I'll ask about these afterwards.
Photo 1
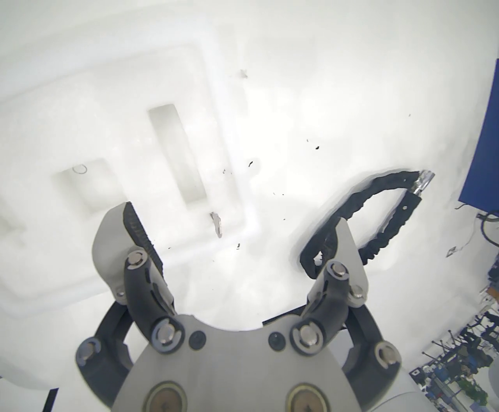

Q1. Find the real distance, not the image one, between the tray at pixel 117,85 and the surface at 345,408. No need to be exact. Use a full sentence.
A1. A straight line from the tray at pixel 117,85 to the surface at 345,408 would be 23 cm long.

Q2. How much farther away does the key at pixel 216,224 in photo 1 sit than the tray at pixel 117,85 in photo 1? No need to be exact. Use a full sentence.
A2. The front-to-back separation from the tray at pixel 117,85 in photo 1 back to the key at pixel 216,224 in photo 1 is 9 cm.

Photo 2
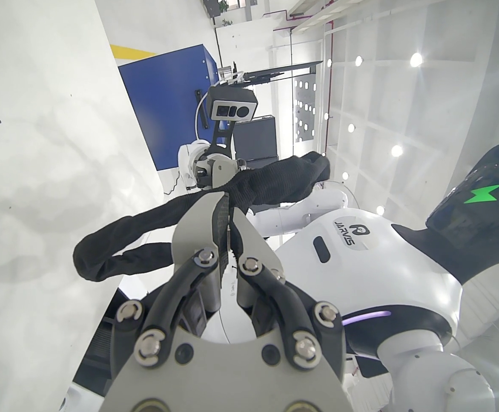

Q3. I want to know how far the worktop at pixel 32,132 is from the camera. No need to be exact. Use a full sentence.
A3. The worktop at pixel 32,132 sits 24 cm from the camera.

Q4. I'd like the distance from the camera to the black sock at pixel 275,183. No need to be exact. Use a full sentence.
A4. The camera sees the black sock at pixel 275,183 at a depth of 16 cm.

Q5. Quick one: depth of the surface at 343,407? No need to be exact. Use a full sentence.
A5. Relative to the camera, the surface at 343,407 sits at a depth of 5 cm.

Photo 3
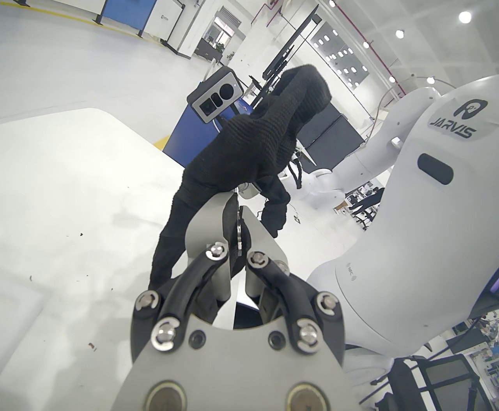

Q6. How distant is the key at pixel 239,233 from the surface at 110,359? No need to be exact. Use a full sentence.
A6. The straight-line distance between the surface at 110,359 and the key at pixel 239,233 is 26 cm.

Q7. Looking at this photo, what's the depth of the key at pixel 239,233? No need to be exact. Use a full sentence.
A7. Looking through the camera, the key at pixel 239,233 is about 12 cm away.

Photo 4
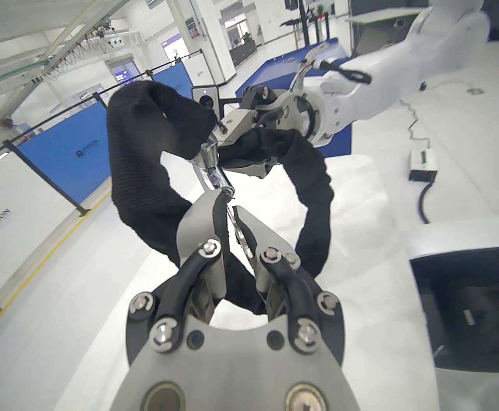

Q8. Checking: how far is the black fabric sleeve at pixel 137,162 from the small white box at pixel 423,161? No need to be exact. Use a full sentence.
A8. Taking depth into account, the black fabric sleeve at pixel 137,162 and the small white box at pixel 423,161 are 156 cm apart.

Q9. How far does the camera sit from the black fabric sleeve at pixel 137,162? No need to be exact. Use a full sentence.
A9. The black fabric sleeve at pixel 137,162 has a depth from the camera of 10 cm.

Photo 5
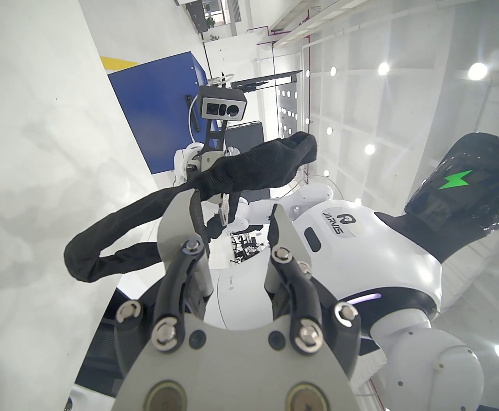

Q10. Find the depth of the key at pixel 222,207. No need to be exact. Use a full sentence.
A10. The picture puts the key at pixel 222,207 at a depth of 23 cm.

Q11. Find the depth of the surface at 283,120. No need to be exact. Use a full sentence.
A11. The surface at 283,120 lies at roughly 617 cm from the camera.

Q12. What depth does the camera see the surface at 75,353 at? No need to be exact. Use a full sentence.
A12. Relative to the camera, the surface at 75,353 sits at a depth of 25 cm.

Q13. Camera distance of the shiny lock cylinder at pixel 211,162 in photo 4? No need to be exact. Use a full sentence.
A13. The distance from the camera to the shiny lock cylinder at pixel 211,162 in photo 4 is 15 cm.

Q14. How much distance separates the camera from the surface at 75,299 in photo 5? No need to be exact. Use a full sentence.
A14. The picture puts the surface at 75,299 in photo 5 at a depth of 27 cm.

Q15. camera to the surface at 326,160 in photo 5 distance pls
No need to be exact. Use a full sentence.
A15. The estimated depth of the surface at 326,160 in photo 5 from the camera is 623 cm.

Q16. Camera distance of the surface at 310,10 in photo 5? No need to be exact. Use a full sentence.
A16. From the lens, the surface at 310,10 in photo 5 is about 463 cm away.

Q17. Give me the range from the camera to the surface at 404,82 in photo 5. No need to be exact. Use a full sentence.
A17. The surface at 404,82 in photo 5 is at a depth of 341 cm.

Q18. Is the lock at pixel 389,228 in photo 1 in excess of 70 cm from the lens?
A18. no

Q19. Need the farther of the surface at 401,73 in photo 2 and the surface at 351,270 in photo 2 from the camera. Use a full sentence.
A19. Given the surface at 401,73 in photo 2 and the surface at 351,270 in photo 2, the farther one from the lens is the surface at 401,73 in photo 2.

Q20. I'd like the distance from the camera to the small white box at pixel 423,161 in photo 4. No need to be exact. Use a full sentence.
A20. The picture puts the small white box at pixel 423,161 in photo 4 at a depth of 108 cm.

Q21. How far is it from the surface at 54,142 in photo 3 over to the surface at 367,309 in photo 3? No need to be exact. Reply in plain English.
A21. Straight-line distance, the surface at 54,142 in photo 3 to the surface at 367,309 in photo 3: 71 cm.

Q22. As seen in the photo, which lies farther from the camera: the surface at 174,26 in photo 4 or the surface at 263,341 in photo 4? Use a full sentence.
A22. Of the surface at 174,26 in photo 4 and the surface at 263,341 in photo 4, the more distant from the viewpoint is the surface at 174,26 in photo 4.

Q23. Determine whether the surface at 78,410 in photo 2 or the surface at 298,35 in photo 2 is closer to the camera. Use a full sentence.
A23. In the comparison between the surface at 78,410 in photo 2 and the surface at 298,35 in photo 2, the closer to the camera is the surface at 78,410 in photo 2.

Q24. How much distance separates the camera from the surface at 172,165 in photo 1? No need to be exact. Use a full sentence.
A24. Relative to the camera, the surface at 172,165 in photo 1 sits at a depth of 20 cm.

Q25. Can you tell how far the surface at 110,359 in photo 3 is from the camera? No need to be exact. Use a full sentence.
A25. Measured from the camera, the surface at 110,359 in photo 3 is 22 cm away.

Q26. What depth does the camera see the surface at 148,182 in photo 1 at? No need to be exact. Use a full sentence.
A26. Relative to the camera, the surface at 148,182 in photo 1 sits at a depth of 20 cm.

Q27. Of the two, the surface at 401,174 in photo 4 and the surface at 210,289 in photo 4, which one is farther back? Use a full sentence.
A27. Depth comparison of the surface at 401,174 in photo 4 and the surface at 210,289 in photo 4: the farther is the surface at 401,174 in photo 4.

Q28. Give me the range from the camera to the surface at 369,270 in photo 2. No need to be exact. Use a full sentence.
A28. Along the camera's viewing axis, the surface at 369,270 in photo 2 is 35 cm out.

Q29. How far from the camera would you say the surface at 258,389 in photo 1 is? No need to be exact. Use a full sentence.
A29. The distance between the camera and the surface at 258,389 in photo 1 comes out to 5 cm.

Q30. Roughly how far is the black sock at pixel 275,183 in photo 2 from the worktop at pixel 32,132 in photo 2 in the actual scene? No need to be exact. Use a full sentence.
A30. Measured point to point, the black sock at pixel 275,183 in photo 2 and the worktop at pixel 32,132 in photo 2 are 35 cm apart.

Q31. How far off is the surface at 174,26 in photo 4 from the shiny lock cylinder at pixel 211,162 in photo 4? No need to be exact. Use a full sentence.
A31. The shiny lock cylinder at pixel 211,162 in photo 4 and the surface at 174,26 in photo 4 sit about 666 cm from each other.

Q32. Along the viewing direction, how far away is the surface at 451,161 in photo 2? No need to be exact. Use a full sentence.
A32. The surface at 451,161 in photo 2 sits 385 cm from the camera.

